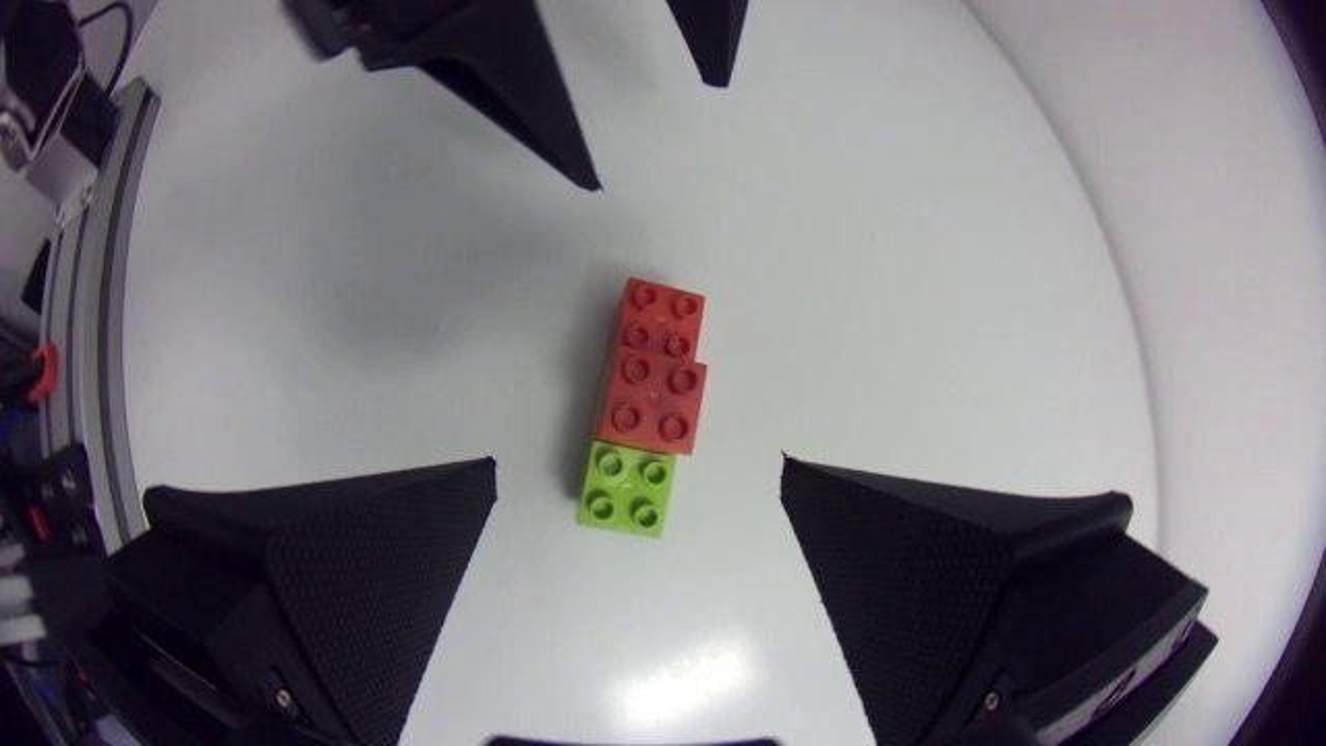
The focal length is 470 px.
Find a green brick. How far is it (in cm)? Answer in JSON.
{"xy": [628, 473], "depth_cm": 16.2}
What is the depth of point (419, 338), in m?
0.186
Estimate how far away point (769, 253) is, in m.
0.227
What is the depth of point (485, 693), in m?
0.158
